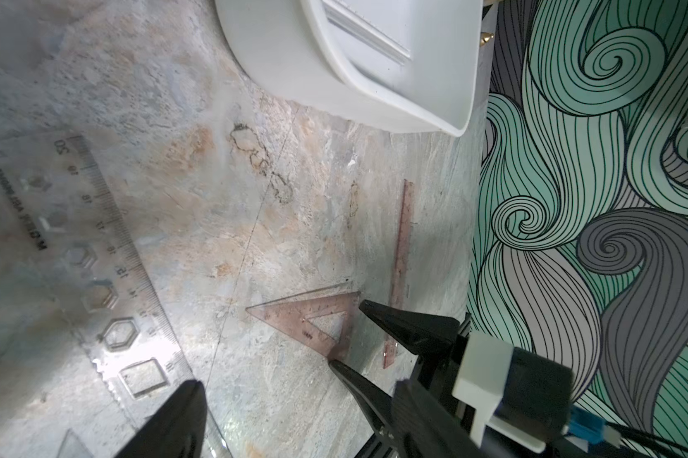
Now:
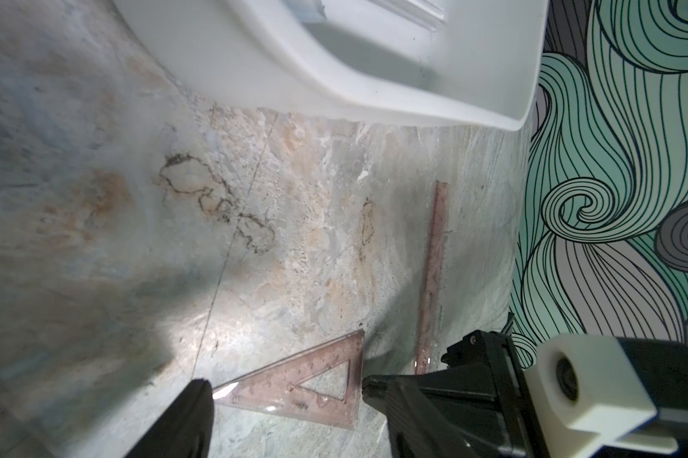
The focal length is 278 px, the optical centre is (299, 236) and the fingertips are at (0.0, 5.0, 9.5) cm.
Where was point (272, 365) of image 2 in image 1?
[292, 298]
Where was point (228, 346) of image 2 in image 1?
[259, 266]
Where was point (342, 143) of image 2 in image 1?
[338, 136]
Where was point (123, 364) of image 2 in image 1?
[199, 256]
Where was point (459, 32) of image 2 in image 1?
[423, 66]
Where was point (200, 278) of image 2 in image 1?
[247, 211]
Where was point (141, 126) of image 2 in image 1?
[223, 102]
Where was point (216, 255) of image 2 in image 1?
[256, 197]
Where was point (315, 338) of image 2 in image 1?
[315, 279]
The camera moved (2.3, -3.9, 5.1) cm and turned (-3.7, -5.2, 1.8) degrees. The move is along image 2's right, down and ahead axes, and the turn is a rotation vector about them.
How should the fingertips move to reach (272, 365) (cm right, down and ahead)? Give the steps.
Same point in image 1: (292, 298)
Lens distortion: small
Without the rotation = (292, 298) rotated by (3.7, 5.2, -1.8) degrees = (319, 279)
Parallax in y = 279 - 365 = -86 px
Pixels from centre = 279 - 236 = 43 px
Depth = (focal length * move down - pixels from centre * move ahead) / parallax = (278 * (-3.9) - 43 * 5.1) / (-86) = (-1084.2 - 219.3) / (-86) = -1303.5 / (-86) = 15.2 cm
Right of the camera ~ -1.5 cm
Down from the camera ~ 6.6 cm
Offset = (right, down, depth) - fingertips = (-1.5, 6.6, 15.2) - (0.0, 5.0, 9.5) = (-1.5, 1.6, 5.7) cm
Would closing now pinch that exact spot? no
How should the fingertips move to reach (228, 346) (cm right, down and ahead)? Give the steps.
Same point in image 1: (259, 266)
Lens distortion: small
Without the rotation = (259, 266) rotated by (3.7, 5.2, -1.8) degrees = (285, 249)
Parallax in y = 249 - 346 = -97 px
Pixels from centre = 249 - 236 = 13 px
Depth = (focal length * move down - pixels from centre * move ahead) / parallax = (278 * (-3.9) - 13 * 5.1) / (-97) = (-1084.2 - 66.3) / (-97) = -1150.5 / (-97) = 11.9 cm
Right of the camera ~ -3.0 cm
Down from the camera ~ 4.4 cm
Offset = (right, down, depth) - fingertips = (-3.0, 4.4, 11.9) - (0.0, 5.0, 9.5) = (-3.0, -0.6, 2.4) cm
Would closing now pinch that exact spot? no
